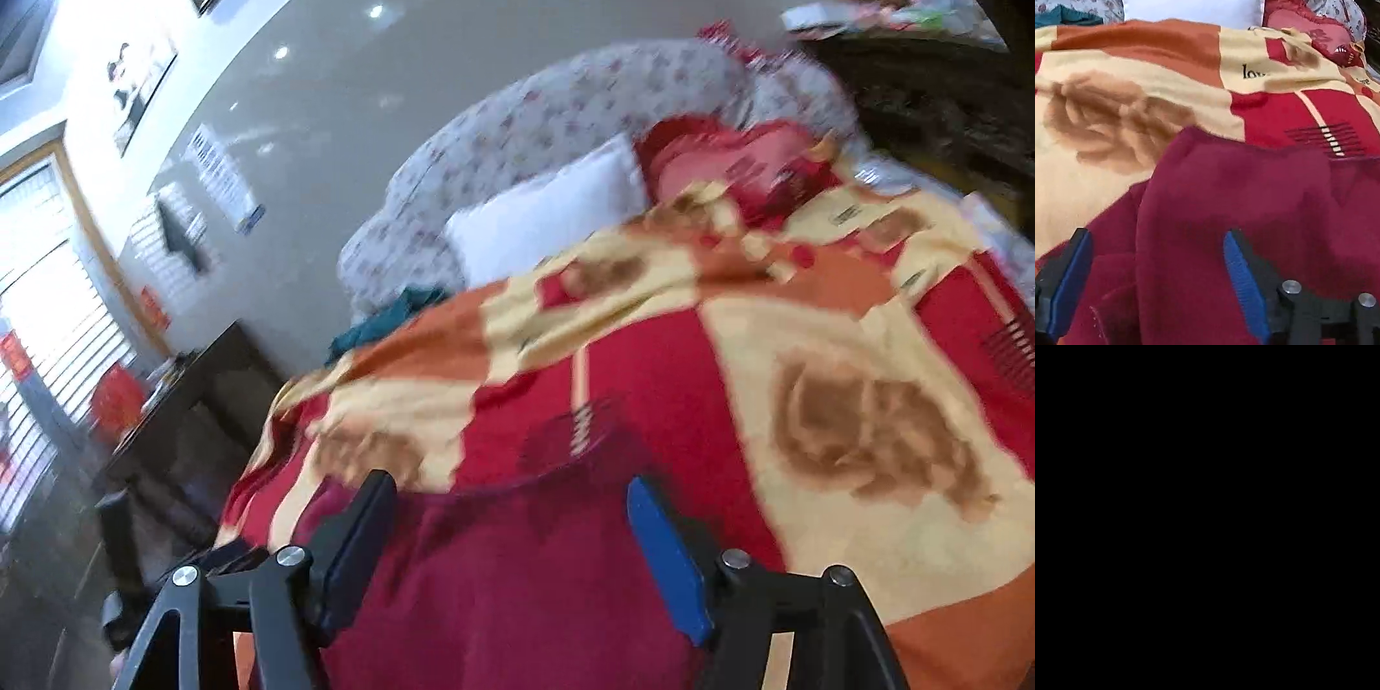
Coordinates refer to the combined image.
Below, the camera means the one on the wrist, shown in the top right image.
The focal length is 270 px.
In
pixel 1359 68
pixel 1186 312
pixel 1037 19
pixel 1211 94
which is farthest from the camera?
pixel 1359 68

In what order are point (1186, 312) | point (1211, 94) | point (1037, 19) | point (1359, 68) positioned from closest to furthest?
1. point (1186, 312)
2. point (1211, 94)
3. point (1037, 19)
4. point (1359, 68)

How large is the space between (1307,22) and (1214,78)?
1.889ft

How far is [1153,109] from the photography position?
0.267m

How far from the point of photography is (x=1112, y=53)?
0.311 m

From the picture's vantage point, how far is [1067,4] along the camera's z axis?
53.8 cm

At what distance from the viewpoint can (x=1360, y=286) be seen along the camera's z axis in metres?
0.165

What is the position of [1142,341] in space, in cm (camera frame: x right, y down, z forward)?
(-3.0, 9.0, 12.0)

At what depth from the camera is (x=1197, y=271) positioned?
0.483ft

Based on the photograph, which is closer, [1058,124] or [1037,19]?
[1058,124]

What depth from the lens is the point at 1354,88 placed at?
44.3 centimetres

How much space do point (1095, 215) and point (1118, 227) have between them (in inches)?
1.05

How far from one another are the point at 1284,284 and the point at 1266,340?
2.0cm

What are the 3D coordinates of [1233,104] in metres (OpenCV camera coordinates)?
(0.036, -0.088, 0.350)

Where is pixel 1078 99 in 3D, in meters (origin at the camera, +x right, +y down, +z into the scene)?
(-0.125, -0.073, 0.237)

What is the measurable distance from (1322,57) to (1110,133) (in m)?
0.435

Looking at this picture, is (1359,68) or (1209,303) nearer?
(1209,303)

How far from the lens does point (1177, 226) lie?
157 mm

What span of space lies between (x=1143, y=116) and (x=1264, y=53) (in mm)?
262

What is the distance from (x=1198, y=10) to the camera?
580mm

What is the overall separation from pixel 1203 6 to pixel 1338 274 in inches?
25.24

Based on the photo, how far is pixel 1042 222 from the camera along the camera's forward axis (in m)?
0.163

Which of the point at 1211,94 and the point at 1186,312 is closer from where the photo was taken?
the point at 1186,312
